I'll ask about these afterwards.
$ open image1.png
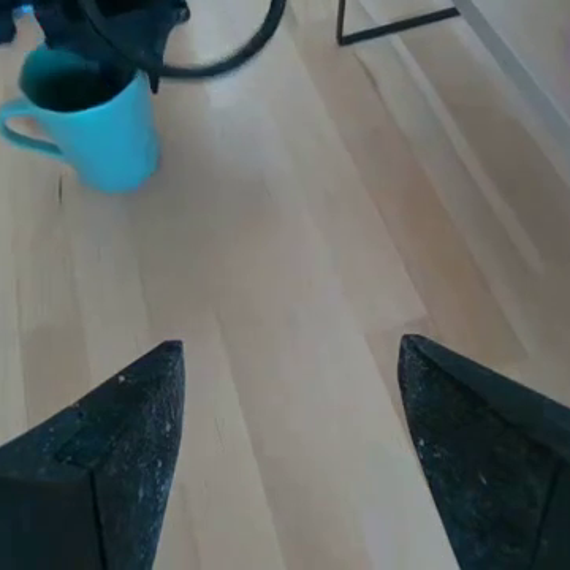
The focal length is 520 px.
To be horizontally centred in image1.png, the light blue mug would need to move right.
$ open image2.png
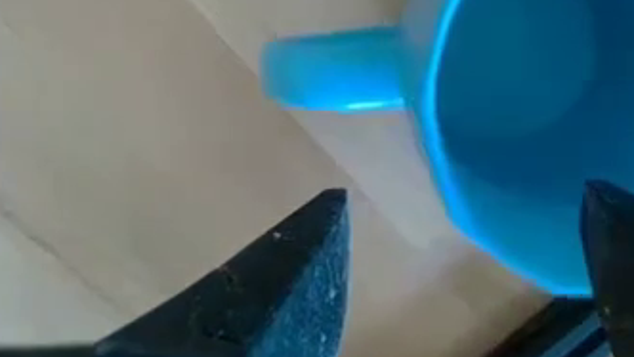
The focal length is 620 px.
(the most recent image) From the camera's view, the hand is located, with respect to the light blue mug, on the left.
